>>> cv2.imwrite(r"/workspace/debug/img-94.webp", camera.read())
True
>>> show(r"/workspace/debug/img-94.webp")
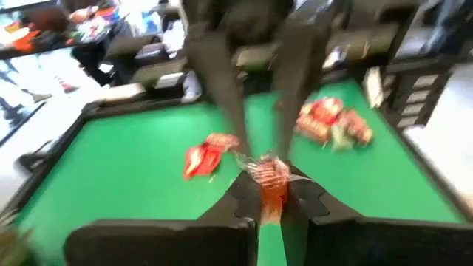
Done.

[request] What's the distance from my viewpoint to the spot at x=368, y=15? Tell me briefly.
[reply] Around 14 cm.
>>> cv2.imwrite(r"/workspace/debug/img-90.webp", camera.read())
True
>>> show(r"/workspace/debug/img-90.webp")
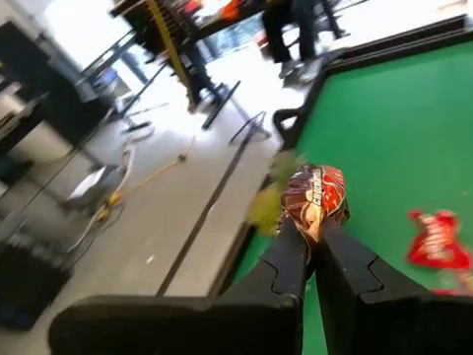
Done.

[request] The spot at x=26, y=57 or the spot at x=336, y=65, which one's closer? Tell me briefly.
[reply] The spot at x=336, y=65, I think.
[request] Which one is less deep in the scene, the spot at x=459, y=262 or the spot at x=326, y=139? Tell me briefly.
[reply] The spot at x=459, y=262, I think.
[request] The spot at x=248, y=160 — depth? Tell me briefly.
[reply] The depth is 229 cm.
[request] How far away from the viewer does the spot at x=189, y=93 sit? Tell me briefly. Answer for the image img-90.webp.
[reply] About 326 cm from the camera.
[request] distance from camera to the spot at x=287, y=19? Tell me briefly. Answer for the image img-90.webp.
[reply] Depth: 247 cm.
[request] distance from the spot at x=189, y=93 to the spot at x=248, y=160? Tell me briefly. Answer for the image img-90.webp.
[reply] About 134 cm, straight-line.
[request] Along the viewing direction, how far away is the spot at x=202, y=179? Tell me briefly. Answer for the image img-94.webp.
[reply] Around 44 cm.
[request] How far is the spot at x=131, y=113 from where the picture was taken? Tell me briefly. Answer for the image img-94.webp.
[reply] About 66 cm.
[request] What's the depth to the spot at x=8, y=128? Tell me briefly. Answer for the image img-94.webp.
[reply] 236 cm or so.
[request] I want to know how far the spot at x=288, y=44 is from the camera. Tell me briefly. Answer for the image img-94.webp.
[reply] I'd estimate 14 cm.
